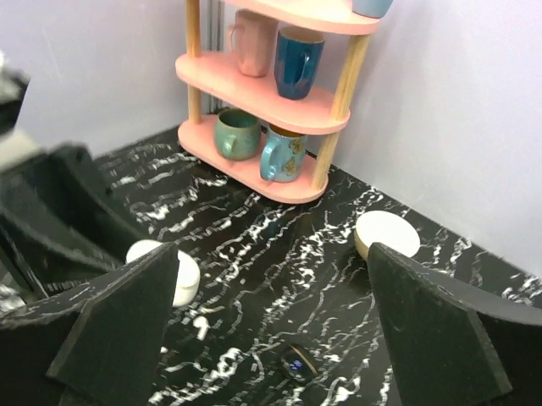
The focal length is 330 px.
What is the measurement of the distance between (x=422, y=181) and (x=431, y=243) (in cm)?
13.3

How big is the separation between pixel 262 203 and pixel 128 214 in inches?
17.98

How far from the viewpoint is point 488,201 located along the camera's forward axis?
642 millimetres

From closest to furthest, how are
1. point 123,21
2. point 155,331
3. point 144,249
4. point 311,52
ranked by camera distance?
1. point 155,331
2. point 144,249
3. point 311,52
4. point 123,21

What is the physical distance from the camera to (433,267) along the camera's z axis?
63.1cm

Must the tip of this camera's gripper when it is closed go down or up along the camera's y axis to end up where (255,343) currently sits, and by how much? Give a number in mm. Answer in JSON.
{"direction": "down", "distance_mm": 179}

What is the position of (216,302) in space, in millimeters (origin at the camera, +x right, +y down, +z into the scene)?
(-91, 150, 519)

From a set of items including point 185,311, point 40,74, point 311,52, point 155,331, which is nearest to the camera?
point 155,331

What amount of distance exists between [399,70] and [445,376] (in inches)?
25.77

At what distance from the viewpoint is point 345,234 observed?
0.665m

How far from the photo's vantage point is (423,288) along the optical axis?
0.093m

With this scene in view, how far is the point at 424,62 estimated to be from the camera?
0.593 metres

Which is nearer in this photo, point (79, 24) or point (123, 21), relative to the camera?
point (79, 24)

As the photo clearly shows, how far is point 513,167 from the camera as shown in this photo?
585mm

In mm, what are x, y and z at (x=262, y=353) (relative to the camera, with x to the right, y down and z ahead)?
(-17, 210, 469)

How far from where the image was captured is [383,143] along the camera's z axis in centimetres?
72.3

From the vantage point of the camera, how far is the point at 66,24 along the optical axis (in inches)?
23.74

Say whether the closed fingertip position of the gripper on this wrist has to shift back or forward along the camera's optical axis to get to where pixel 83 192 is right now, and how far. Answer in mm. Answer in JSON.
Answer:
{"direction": "forward", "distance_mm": 87}

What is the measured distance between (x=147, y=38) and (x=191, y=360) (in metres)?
0.674

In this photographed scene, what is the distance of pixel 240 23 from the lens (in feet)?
2.015

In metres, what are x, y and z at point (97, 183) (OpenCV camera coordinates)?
(-0.131, -0.017, 0.244)

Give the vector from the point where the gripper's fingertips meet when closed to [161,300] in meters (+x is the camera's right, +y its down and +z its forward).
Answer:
(-0.042, 0.017, -0.022)

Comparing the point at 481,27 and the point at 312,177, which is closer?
the point at 481,27

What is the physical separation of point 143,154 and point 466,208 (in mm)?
714

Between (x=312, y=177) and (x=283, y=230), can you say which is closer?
(x=283, y=230)

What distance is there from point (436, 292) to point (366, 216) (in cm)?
54.8

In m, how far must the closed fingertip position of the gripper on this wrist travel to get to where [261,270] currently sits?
0.435
